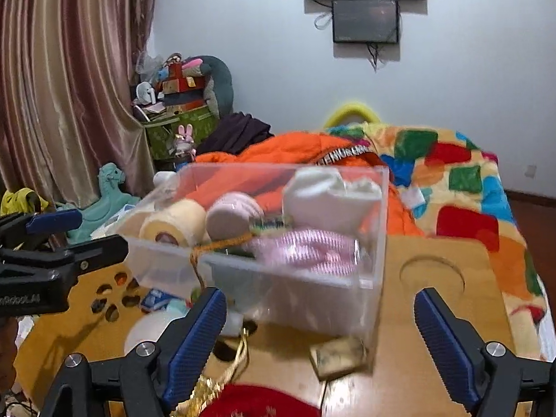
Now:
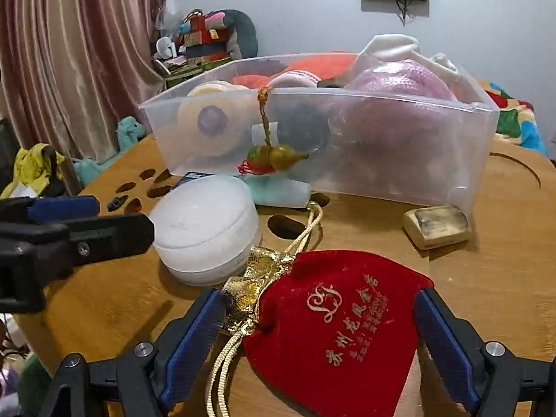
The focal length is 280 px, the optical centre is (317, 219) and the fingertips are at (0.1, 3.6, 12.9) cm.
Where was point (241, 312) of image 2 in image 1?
out of view
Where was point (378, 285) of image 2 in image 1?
[275, 413]
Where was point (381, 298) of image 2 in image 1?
out of view
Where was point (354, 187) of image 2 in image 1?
[276, 320]
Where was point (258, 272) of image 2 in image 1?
[199, 394]
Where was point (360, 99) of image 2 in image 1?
[266, 274]
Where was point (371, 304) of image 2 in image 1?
out of view
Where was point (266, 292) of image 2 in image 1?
[202, 412]
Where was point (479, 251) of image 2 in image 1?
[373, 375]
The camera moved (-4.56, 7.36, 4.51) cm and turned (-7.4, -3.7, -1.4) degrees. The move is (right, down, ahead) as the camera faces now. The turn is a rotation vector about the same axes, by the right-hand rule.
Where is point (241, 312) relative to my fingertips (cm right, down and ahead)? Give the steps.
Same point in image 1: out of view, so can't triangulate
Estimated depth ≈ 11.1 cm
Right of the camera ≈ -3.2 cm
Down from the camera ≈ 3.9 cm
Offset = (right, down, depth) - fingertips = (-3.2, 3.9, 11.1) - (0.1, 3.6, 12.9) = (-3.3, 0.3, -1.8) cm
If I closed now, would that point be between the fingertips? maybe
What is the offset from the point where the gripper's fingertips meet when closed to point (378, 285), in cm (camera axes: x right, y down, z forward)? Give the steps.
Same point in image 1: (275, 413)
Lens distortion: too large to triangulate
Estimated depth ≈ 11.6 cm
Right of the camera = (x - centre x) × depth / focal length = (378 - 317) × 11.6 / 280 = 2.5 cm
Down from the camera = (y - centre y) × depth / focal length = (285 - 219) × 11.6 / 280 = 2.7 cm
Offset = (right, down, depth) - fingertips = (2.5, 2.7, 11.6) - (0.1, 3.6, 12.9) = (2.4, -0.9, -1.3) cm
If I closed now, would that point be between the fingertips? maybe
